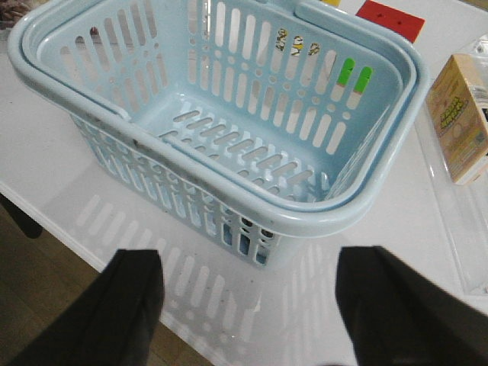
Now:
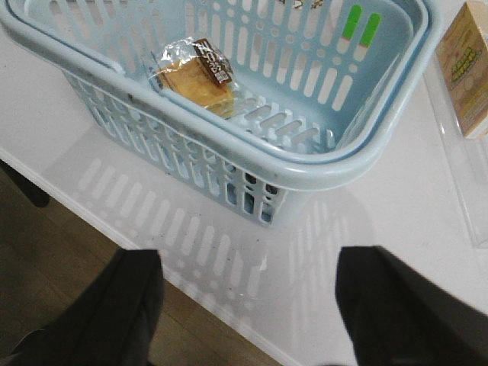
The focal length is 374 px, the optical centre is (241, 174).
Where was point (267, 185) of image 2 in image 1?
[263, 230]
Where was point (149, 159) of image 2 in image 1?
[147, 197]
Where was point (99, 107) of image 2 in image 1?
[102, 146]
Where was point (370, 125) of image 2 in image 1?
[363, 175]
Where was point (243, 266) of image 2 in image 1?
[237, 308]
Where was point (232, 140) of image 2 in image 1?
[231, 187]
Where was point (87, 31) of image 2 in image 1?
[94, 74]
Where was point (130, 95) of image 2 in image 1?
[134, 141]
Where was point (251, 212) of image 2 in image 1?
[246, 253]
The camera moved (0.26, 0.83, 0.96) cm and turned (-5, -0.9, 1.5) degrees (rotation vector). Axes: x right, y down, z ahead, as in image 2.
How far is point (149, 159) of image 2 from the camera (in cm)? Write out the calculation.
Match in image 1: (147, 197)
Lens distortion: small
Without the rotation = (147, 197) rotated by (5, 0.9, -1.5) degrees = (154, 167)
Shift in y = 167 - 159 = 8 px, too small to triangulate
Estimated depth ~ 41.8 cm
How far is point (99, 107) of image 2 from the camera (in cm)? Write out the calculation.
Match in image 1: (102, 146)
Lens distortion: small
Without the rotation = (102, 146) rotated by (5, 0.9, -1.5) degrees = (106, 117)
Shift in y = 117 - 107 = 10 px
Pixels from centre = 117 - 174 = -57 px
Depth = (focal length * move down - pixels from centre * move ahead) / shift = (374 * 0.83 - (-57) * 0.96) / 10 = (310.42 - (-54.72)) / 10 = 365.14 / 10 = 36.5 cm
